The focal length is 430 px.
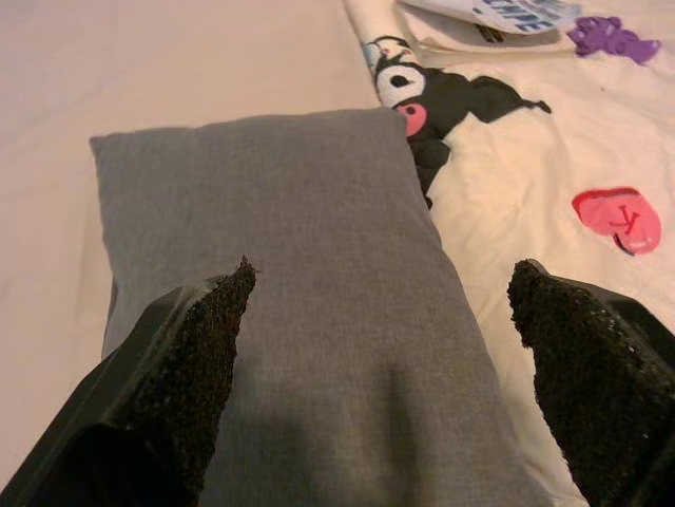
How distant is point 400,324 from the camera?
0.239 m

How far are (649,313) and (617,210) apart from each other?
0.361 m

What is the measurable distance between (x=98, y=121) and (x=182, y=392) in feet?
1.643

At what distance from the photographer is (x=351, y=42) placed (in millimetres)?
568

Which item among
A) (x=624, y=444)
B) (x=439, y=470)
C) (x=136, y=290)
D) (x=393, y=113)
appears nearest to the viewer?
(x=624, y=444)

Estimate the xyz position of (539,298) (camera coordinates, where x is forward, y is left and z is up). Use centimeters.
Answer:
(9.6, -4.5, -1.1)

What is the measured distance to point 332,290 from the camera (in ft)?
0.801

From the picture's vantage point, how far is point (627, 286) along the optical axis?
0.336m

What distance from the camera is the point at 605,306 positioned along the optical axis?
3.05 inches

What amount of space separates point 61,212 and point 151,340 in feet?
1.335

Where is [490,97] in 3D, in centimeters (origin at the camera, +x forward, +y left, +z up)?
(45.9, -16.3, 16.1)

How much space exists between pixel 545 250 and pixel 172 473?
34.8 cm

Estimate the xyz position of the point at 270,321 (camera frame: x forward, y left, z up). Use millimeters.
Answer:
(232, 37, -40)

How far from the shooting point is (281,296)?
0.241m

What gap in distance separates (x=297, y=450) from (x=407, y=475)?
5.2 cm

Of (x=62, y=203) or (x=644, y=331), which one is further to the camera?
(x=62, y=203)

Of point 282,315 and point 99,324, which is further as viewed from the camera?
point 99,324

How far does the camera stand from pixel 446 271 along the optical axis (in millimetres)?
281

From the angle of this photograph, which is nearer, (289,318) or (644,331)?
(644,331)

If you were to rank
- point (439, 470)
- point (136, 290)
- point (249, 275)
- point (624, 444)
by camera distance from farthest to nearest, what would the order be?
point (136, 290) → point (439, 470) → point (249, 275) → point (624, 444)

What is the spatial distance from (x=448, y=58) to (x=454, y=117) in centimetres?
10.6

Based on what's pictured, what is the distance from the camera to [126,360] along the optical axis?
6.7cm

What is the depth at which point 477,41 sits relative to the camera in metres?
0.521
